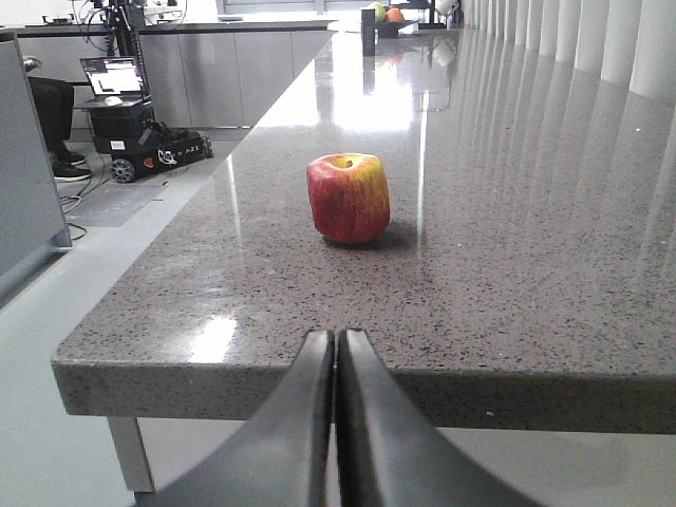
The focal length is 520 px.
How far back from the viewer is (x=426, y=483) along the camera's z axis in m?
0.065

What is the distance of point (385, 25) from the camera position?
219.3 centimetres

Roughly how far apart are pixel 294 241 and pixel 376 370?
0.328 m

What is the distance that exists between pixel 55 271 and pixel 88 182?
4.174 feet

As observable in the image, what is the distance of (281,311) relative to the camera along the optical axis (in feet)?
1.079

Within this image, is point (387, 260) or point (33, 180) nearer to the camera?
point (387, 260)

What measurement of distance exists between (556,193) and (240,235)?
0.302 m

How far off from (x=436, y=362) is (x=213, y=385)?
0.398 feet

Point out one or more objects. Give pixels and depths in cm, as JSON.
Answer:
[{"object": "apple", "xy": [349, 199], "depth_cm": 38.8}, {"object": "fruit bowl", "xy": [386, 16], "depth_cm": 223.5}]

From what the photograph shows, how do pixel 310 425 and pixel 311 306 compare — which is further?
pixel 311 306

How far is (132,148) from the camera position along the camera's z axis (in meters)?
3.291

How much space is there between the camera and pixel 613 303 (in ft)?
1.071

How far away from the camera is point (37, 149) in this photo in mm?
2216

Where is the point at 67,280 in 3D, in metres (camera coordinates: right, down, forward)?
(-1.121, 0.181, 2.190)

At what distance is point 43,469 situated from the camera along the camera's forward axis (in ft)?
4.297

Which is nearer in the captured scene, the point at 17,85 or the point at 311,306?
the point at 311,306

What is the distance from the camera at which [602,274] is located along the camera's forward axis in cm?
36.1

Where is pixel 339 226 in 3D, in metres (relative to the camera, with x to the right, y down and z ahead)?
(0.003, -0.008, 0.399)
